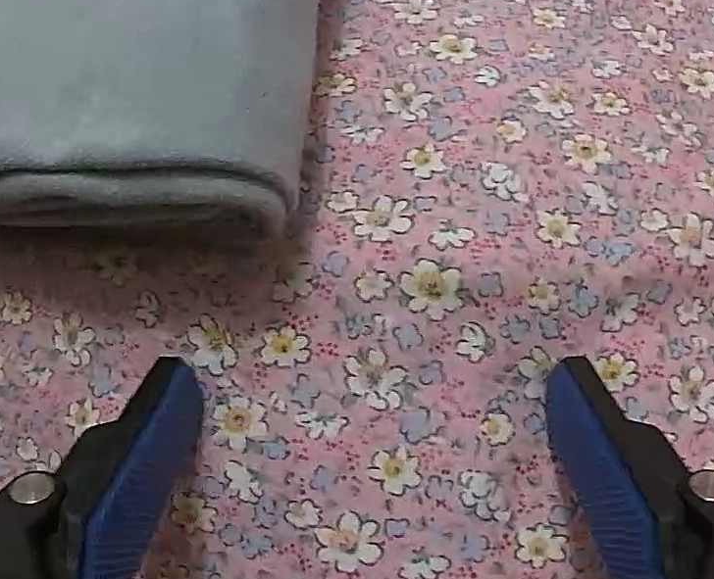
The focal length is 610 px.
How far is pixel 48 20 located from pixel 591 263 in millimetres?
133

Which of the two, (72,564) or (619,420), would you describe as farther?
(619,420)

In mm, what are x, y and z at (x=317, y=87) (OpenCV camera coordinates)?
(-10, -48, 140)

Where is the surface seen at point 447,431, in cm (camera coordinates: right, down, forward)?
(1.6, 2.6, 10.8)

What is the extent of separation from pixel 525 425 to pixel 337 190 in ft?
0.203

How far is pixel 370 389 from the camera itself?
0.369 ft

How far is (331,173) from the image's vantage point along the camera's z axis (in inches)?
5.12

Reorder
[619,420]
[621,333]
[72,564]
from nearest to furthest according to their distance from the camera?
[72,564], [619,420], [621,333]

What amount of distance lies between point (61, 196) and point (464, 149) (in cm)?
8.4

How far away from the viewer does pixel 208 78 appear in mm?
108

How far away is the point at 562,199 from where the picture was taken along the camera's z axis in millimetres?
121

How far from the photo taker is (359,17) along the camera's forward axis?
147 mm

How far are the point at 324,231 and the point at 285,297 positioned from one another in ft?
0.052

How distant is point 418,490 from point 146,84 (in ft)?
0.300

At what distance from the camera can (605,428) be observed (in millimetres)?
87

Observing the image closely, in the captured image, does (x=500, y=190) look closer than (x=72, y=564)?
No

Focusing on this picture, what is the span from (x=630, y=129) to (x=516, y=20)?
0.043 m

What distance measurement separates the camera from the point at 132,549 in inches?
3.12

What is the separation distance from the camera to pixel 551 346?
112mm

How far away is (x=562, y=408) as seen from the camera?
101 millimetres

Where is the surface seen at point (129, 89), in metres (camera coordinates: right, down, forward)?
(-0.045, -0.038, 0.107)

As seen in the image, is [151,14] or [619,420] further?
[151,14]

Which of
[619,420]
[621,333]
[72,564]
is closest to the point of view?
[72,564]
